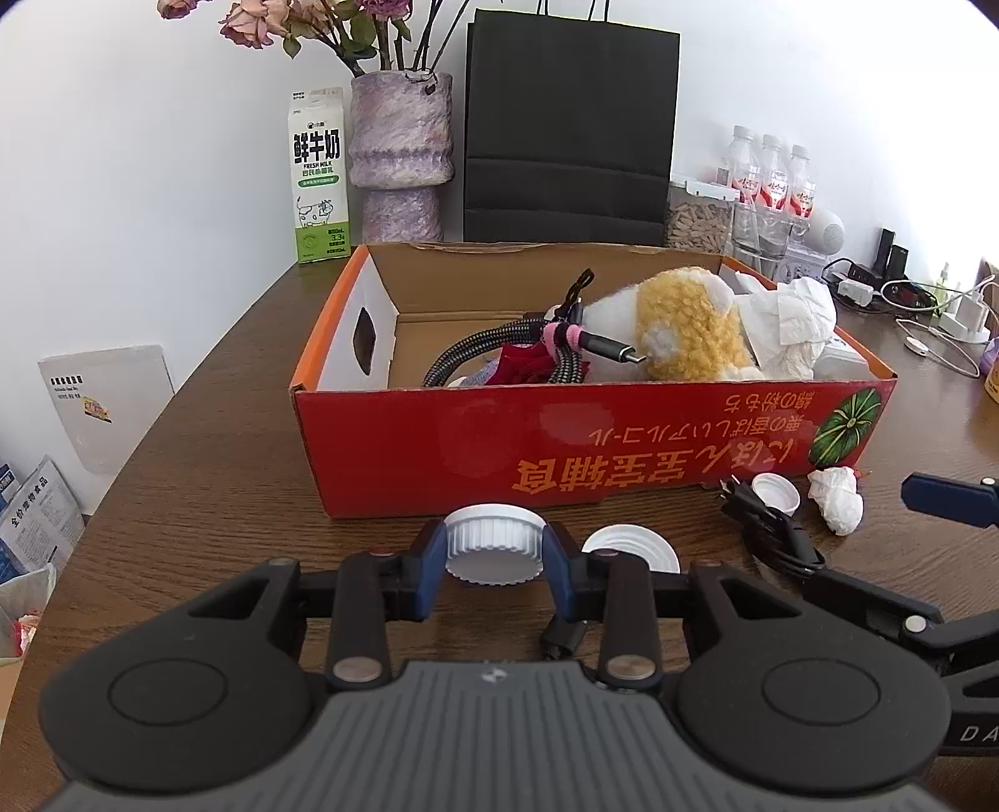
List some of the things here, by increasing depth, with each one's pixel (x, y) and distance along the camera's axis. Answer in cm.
- red cardboard box: [378, 443], 18.2 cm
- white round lid: [644, 543], 18.6 cm
- black cable: [770, 535], 19.3 cm
- crumpled white tissue: [833, 490], 20.3 cm
- yellow plush toy: [686, 321], 21.3 cm
- crumpled white tissue: [787, 328], 21.5 cm
- white round lid: [777, 492], 21.8 cm
- milk carton: [316, 120], 45.9 cm
- marbled ceramic vase: [400, 150], 46.8 cm
- black paper bag: [570, 123], 47.5 cm
- clear food container: [700, 213], 54.2 cm
- clear plastic bottle: [741, 171], 55.8 cm
- white power adapter: [861, 293], 56.2 cm
- clear plastic bottle: [772, 194], 57.4 cm
- clear plastic bottle: [800, 203], 57.9 cm

